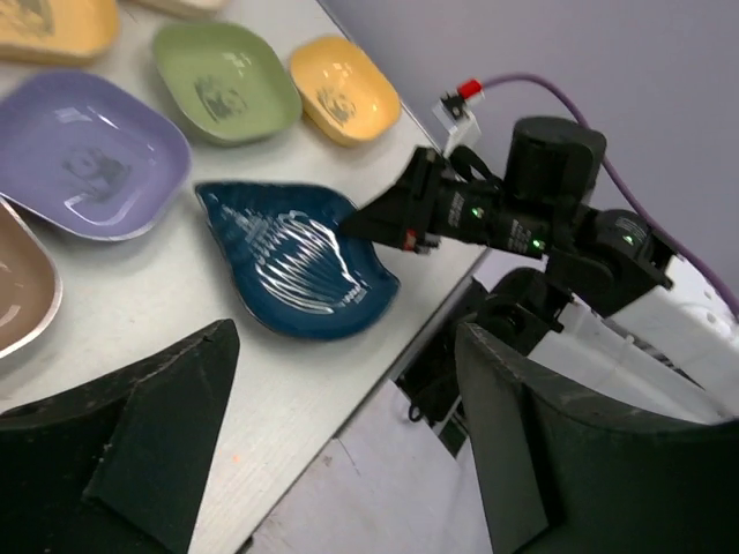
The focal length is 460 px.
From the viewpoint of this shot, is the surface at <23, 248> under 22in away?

Yes

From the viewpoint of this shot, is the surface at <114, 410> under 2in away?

No

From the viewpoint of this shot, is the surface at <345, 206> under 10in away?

No

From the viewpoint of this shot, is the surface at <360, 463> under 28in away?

Yes

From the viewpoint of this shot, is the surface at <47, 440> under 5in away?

Yes

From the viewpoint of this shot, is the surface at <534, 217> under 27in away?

Yes

